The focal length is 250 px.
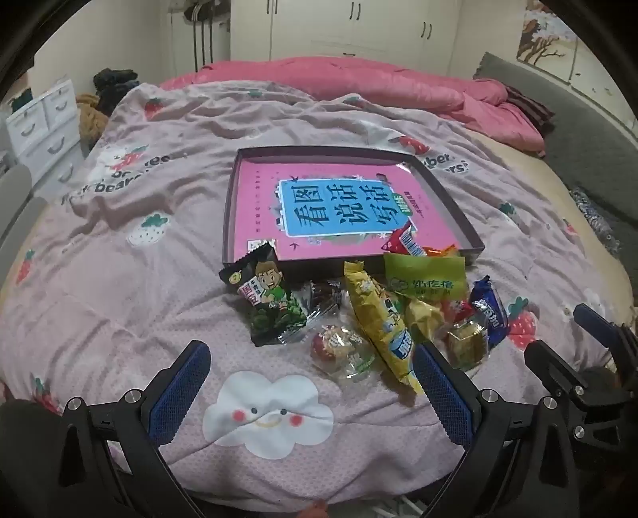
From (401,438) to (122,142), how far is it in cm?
70.7

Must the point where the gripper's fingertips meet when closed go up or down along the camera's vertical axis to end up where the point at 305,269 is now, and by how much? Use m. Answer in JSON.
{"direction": "up", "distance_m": 0.038}

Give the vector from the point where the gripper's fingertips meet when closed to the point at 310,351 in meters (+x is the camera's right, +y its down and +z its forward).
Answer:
(-0.003, 0.030, 0.066)

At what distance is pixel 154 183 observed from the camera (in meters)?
0.284

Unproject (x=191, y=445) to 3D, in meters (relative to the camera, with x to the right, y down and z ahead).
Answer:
(-0.095, 0.133, 0.139)

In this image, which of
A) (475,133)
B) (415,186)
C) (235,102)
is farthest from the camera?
(475,133)

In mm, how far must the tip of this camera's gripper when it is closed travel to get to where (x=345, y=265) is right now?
64

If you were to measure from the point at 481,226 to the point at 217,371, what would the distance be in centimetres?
41.5

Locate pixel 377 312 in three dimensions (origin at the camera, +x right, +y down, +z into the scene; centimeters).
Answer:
(4.6, 2.9, 17.3)

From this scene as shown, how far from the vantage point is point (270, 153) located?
34.7 centimetres

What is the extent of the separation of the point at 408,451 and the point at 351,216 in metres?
0.262

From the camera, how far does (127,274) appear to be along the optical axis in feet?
0.701

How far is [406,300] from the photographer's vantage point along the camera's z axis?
20.8 cm

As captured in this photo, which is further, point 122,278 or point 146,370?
point 122,278

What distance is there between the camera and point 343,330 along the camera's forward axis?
186 mm

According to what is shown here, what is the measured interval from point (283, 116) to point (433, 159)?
1.090 ft

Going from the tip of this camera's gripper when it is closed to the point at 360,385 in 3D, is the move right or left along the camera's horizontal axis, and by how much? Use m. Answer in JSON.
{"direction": "right", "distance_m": 0.038}

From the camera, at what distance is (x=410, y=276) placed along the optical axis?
8.01 inches

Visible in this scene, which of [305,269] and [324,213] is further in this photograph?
[324,213]

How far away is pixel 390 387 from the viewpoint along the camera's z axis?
7.16 inches

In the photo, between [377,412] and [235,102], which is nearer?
[377,412]

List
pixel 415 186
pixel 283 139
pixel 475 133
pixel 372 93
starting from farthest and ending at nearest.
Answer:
pixel 475 133 > pixel 372 93 > pixel 283 139 > pixel 415 186

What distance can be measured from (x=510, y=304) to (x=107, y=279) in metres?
0.481

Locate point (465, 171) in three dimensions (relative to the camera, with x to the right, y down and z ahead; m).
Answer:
(0.299, -0.200, 0.390)

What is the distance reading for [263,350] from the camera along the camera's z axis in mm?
193

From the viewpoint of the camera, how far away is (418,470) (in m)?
0.141

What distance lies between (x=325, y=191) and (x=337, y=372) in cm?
24.1
